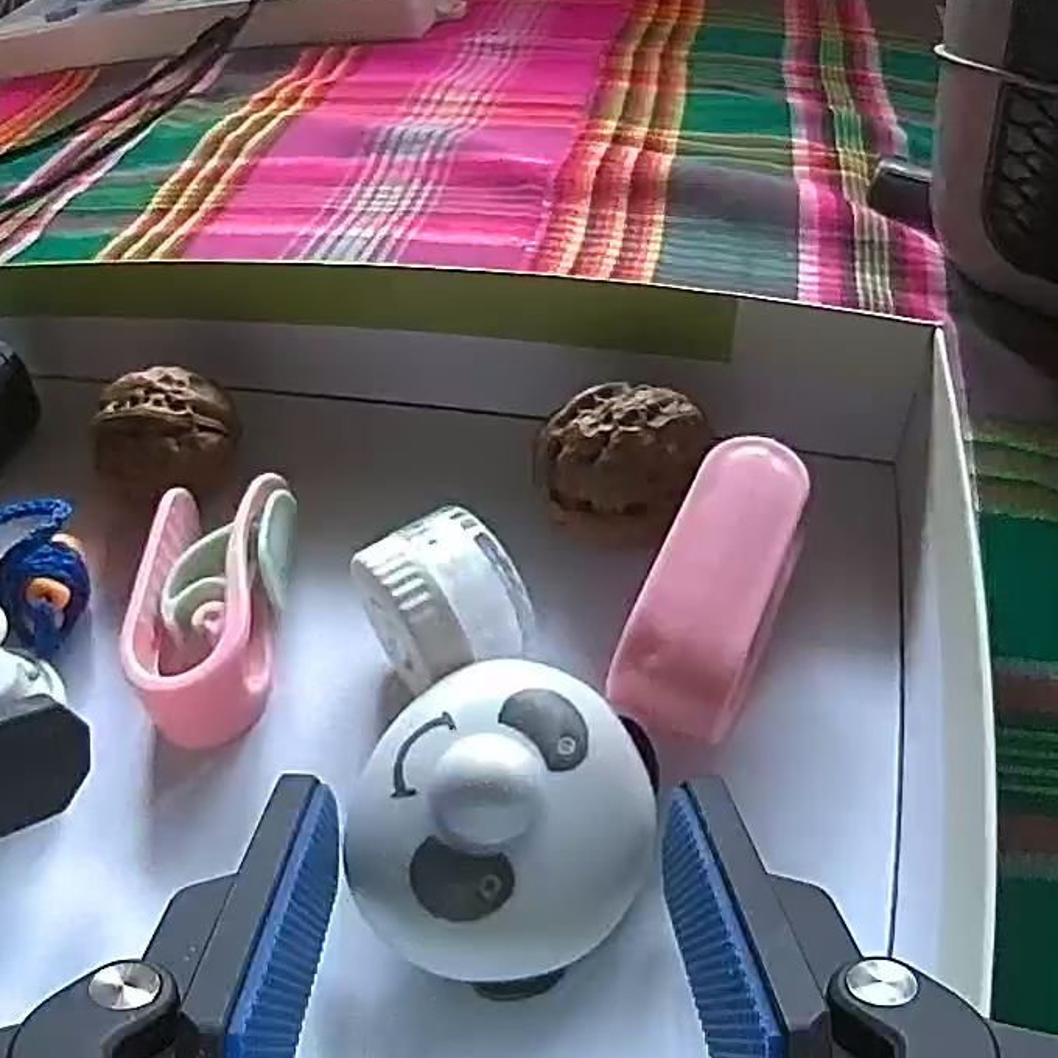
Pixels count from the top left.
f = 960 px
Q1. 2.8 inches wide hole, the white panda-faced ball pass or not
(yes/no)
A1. Yes

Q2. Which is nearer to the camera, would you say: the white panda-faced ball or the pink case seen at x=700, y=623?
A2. The white panda-faced ball

